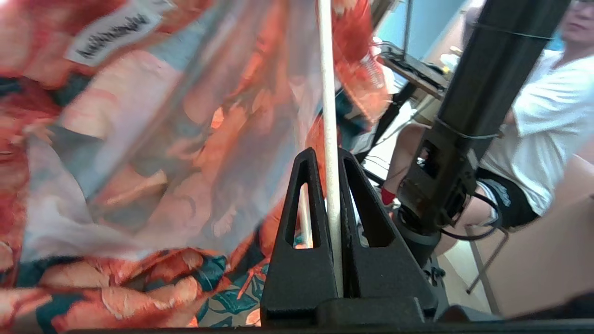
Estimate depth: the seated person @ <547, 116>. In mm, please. Its depth is about 959 millimeters.
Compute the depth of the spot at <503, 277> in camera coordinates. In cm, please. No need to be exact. Roughly 138 centimeters from the viewpoint.
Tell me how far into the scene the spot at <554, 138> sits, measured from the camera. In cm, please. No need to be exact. Approximately 102 centimeters.
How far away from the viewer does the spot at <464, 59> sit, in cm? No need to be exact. The spot at <464, 59> sits about 32 centimeters away.
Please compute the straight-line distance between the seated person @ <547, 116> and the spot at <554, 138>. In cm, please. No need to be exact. Looks like 11 centimeters.
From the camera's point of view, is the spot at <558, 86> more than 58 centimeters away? Yes.
